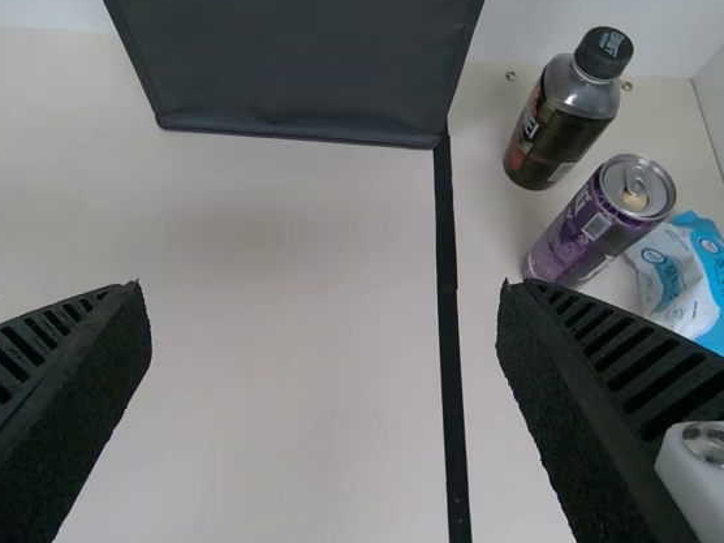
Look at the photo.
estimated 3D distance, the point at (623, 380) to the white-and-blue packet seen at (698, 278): 41.4 centimetres
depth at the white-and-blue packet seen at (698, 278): 41.9 centimetres
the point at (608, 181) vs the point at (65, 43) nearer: the point at (608, 181)
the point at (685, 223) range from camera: 49.0 centimetres
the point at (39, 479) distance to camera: 7.3 centimetres
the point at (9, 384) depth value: 7.7 centimetres
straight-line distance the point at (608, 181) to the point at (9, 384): 36.8 centimetres
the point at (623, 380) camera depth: 8.1 centimetres
